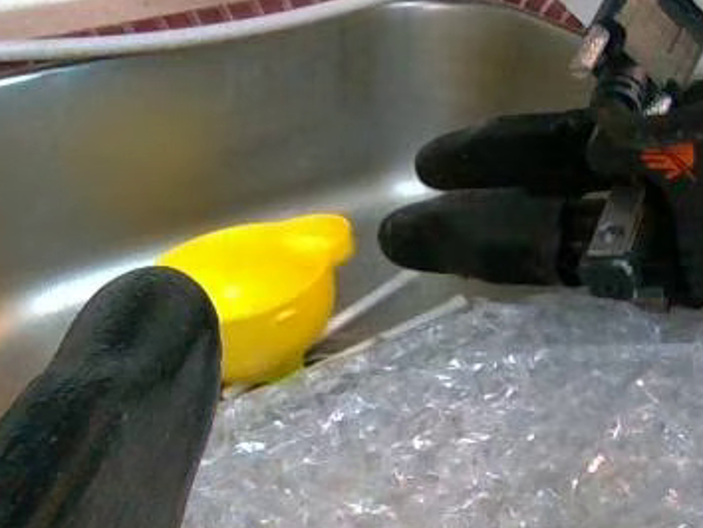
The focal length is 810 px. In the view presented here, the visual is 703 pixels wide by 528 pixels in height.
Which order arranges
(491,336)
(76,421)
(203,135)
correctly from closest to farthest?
(76,421)
(491,336)
(203,135)

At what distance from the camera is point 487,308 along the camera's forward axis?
18.9 centimetres

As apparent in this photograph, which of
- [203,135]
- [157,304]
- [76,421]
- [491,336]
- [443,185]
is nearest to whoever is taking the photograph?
[76,421]

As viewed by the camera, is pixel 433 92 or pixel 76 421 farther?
pixel 433 92

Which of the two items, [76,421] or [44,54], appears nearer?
[76,421]

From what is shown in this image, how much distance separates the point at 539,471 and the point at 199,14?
1.319ft

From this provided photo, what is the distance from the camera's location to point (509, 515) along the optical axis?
14.3 cm

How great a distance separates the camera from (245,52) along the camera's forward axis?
1.591ft

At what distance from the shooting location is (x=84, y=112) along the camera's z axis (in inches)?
17.96

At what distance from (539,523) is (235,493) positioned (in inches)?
2.27

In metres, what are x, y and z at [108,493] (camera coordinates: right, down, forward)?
(-0.020, 0.019, 0.068)

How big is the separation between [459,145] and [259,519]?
5.46 inches

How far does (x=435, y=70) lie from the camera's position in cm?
53.4

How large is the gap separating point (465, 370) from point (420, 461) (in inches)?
1.04

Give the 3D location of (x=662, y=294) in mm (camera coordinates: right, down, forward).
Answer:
(75, 8, 188)

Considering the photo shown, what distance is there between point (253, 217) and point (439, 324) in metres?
0.361

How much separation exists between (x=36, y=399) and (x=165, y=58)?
16.50 inches

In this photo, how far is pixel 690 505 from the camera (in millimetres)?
141

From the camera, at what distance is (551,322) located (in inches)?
7.13

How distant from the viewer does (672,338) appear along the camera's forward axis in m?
0.172

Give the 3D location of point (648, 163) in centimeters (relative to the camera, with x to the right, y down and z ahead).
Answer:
(6.8, -2.3, 17.9)

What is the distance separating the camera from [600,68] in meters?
0.154
